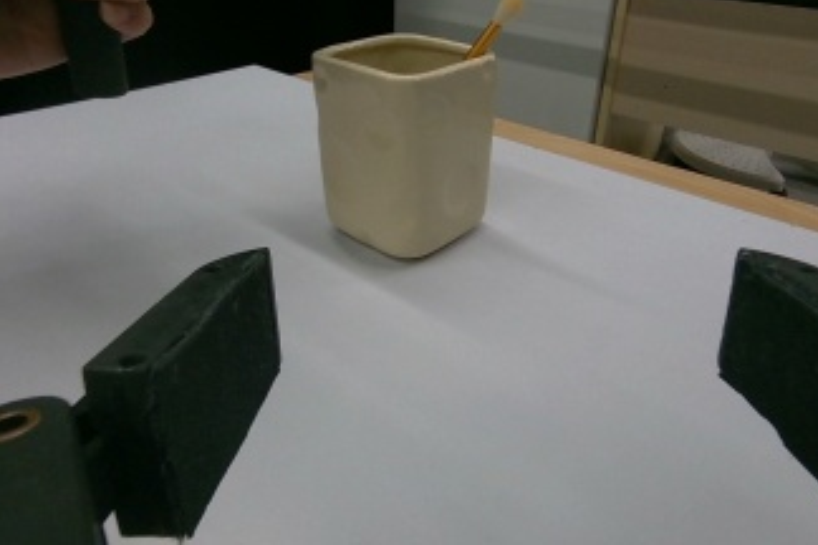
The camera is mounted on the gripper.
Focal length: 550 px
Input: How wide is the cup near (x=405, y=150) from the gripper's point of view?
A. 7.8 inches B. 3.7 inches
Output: B
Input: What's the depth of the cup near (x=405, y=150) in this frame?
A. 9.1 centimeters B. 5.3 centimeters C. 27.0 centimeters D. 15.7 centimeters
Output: C
